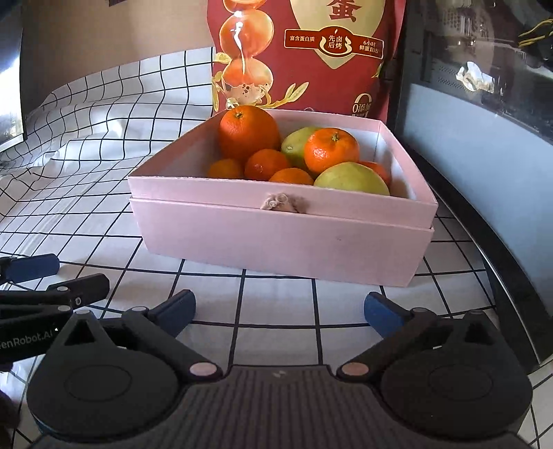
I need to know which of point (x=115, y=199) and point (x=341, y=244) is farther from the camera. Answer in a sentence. Measured from the camera, the farther of point (x=115, y=199) and point (x=341, y=244) is point (x=115, y=199).
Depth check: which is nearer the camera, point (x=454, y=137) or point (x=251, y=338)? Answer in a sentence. In the comparison between point (x=454, y=137) and point (x=251, y=338), the closer to the camera is point (x=251, y=338).
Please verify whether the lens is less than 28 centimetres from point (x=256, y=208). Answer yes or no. yes
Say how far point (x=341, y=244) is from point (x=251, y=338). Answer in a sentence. As the crow flies, point (x=341, y=244) to point (x=251, y=338) is 7.4 centimetres.
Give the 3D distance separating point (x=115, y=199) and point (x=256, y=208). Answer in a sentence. Taking depth into account, point (x=115, y=199) and point (x=256, y=208) are 20.9 centimetres apart.
